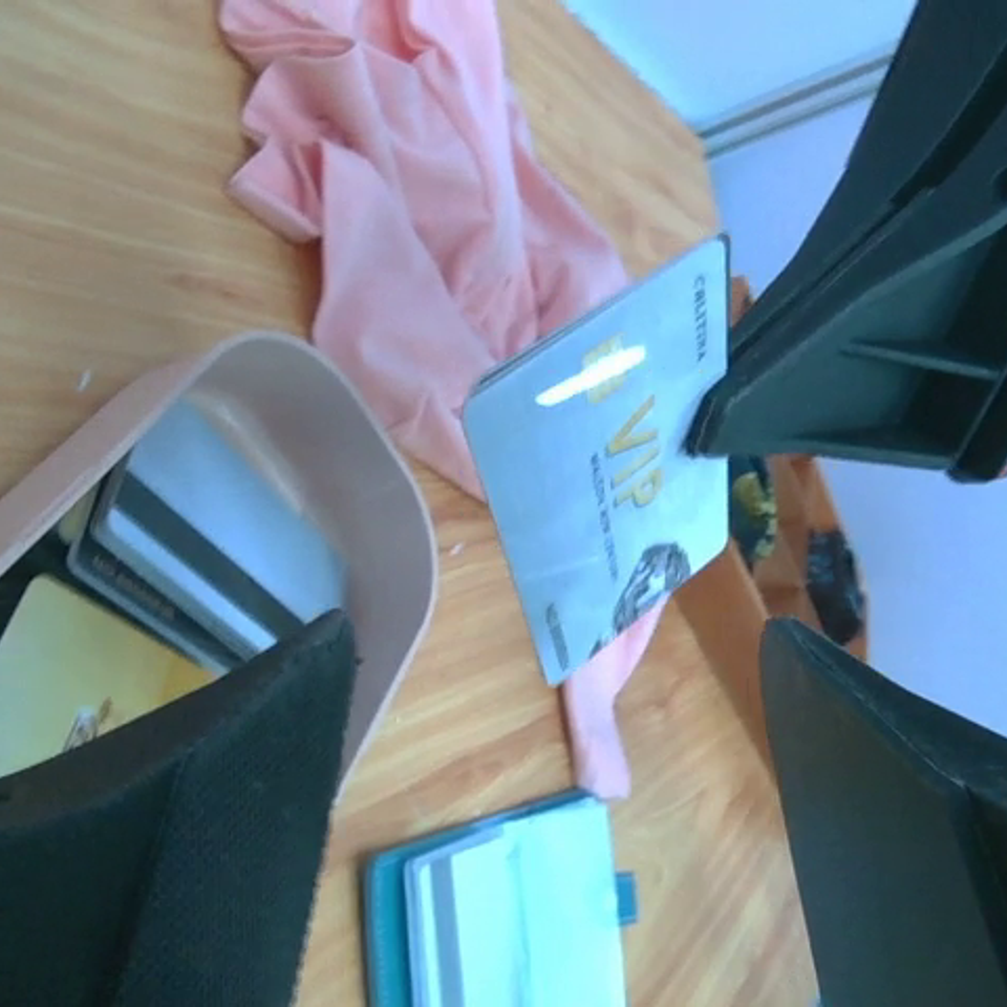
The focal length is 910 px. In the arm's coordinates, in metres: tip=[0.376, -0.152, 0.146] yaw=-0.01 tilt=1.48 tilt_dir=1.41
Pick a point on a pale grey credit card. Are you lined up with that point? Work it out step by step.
Pale grey credit card: pixel (605, 502)
Spot straight below the gripper: (65, 733)
Offset right in the picture ≈ 0.008 m
Offset up in the picture ≈ 0.026 m
Picture right, in the arm's axes = (cos(yaw), sin(yaw)) = (cos(-0.01), sin(-0.01)) = (1.000, -0.010)
Picture up, in the arm's axes = (-sin(yaw), cos(yaw)) = (0.010, 1.000)
Move = offset right × picture right + offset up × picture up = 0.008 × (1.000, -0.010) + 0.026 × (0.010, 1.000) = (0.008, 0.026) m
Target = tip + move = (0.376, -0.152) + (0.008, 0.026) = (0.384, -0.126) m
Distance to move = √(0.008² + 0.026²) = 0.027 m
Lined up (within 0.02 m)? 0.027 ≥ 0.02, so no
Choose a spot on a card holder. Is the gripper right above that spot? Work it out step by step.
Card holder: pixel (271, 393)
Spot straight below the gripper: (65, 733)
Offset right in the picture ≈ 0.016 m
Offset up in the picture ≈ 0.101 m
Picture right, in the arm's axes = (cos(yaw), sin(yaw)) = (cos(-0.01), sin(-0.01)) = (1.000, -0.010)
Picture up, in the arm's axes = (-sin(yaw), cos(yaw)) = (0.010, 1.000)
Move = offset right × picture right + offset up × picture up = 0.016 × (1.000, -0.010) + 0.101 × (0.010, 1.000) = (0.017, 0.101) m
Target = tip + move = (0.376, -0.152) + (0.017, 0.101) = (0.393, -0.051) m
Distance to move = √(0.017² + 0.101²) = 0.102 m
Lined up (within 0.02 m)? 0.102 ≥ 0.02, so no
